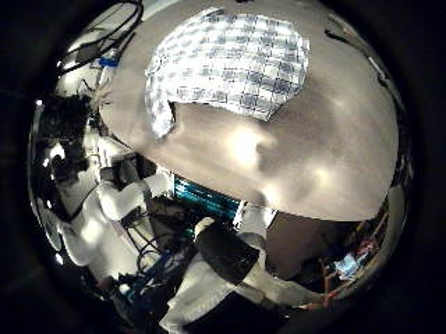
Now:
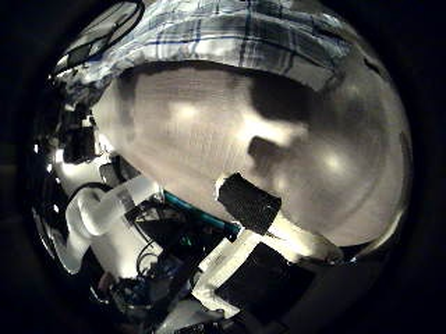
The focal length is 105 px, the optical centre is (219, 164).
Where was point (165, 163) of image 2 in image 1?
[191, 160]
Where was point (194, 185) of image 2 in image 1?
[210, 173]
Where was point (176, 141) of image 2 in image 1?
[203, 147]
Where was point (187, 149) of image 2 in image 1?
[209, 151]
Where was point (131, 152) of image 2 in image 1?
[159, 153]
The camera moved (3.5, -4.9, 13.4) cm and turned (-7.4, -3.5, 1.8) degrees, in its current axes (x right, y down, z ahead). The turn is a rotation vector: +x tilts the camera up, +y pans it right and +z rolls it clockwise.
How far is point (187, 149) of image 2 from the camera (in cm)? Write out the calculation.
In image 1: (209, 151)
Lens distortion: small
Without the rotation = (209, 151) rotated by (7.4, 3.5, -1.8) degrees = (215, 137)
Disparity in x = 215 - 187 = 28 px
Pixels from centre = 215 - 219 = -4 px
Depth = (focal length · move right - pixels from centre · move ahead) / disparity = (105 · 3.5 - (-4) · 13.4) / 28 = (367.5 - (-53.6)) / 28 = 421.1 / 28 = 15.0 cm
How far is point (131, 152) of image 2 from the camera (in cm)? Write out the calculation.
In image 1: (159, 153)
Lens distortion: too large to triangulate
Estimated depth ≈ 23.6 cm
